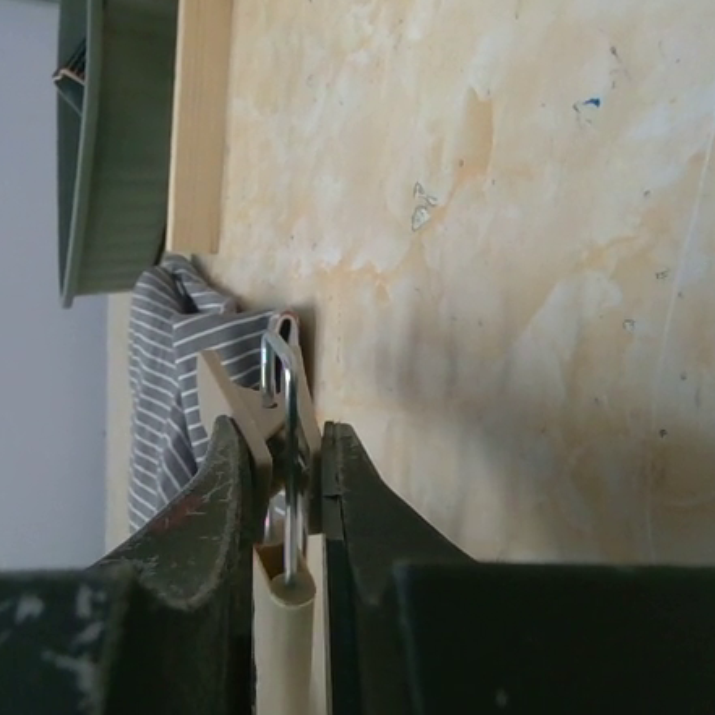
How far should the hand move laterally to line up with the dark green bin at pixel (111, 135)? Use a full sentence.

The sideways correction needed to align the end effector with the dark green bin is 110 mm left.

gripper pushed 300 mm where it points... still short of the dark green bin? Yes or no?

No

